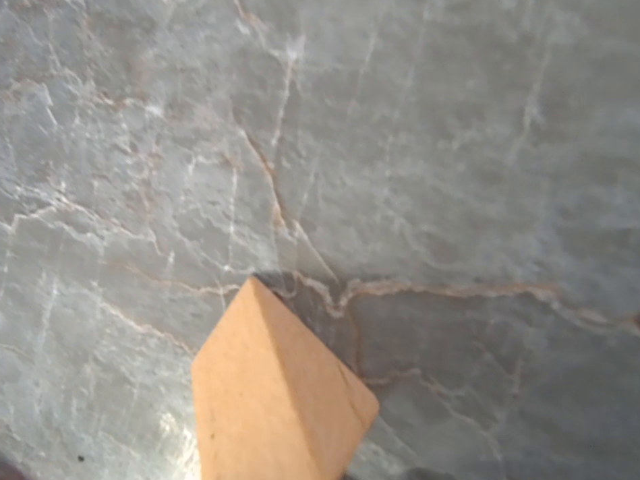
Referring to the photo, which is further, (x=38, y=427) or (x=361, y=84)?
(x=38, y=427)

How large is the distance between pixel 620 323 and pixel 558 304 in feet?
0.03

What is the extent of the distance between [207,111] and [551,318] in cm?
8.6

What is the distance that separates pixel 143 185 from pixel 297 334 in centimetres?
5.6

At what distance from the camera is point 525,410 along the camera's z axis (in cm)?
8.9

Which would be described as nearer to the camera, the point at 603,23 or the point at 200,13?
the point at 603,23

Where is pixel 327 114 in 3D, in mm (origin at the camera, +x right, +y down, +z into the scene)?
(1, -25, 103)

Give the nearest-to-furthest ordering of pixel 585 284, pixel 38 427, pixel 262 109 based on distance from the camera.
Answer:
pixel 585 284, pixel 262 109, pixel 38 427

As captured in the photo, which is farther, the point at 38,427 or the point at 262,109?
the point at 38,427

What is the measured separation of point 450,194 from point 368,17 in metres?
0.04

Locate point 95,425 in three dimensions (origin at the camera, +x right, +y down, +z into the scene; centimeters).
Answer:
(-6.4, 4.9, 12.1)

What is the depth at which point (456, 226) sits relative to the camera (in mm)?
94

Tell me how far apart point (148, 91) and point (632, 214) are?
0.11 metres

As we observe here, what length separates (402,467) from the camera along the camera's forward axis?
0.10 metres

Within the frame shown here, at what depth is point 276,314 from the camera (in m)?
0.10

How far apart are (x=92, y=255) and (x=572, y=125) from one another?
0.12 m

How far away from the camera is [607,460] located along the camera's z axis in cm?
8.4

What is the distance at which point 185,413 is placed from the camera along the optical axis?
0.11 m

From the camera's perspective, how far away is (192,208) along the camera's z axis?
0.11 m

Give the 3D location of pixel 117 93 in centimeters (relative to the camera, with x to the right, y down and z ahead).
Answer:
(-5.5, -3.6, 12.1)

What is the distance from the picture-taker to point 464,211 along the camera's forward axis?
0.09 m

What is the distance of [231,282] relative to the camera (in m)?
0.11

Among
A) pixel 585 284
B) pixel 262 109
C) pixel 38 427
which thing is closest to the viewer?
pixel 585 284
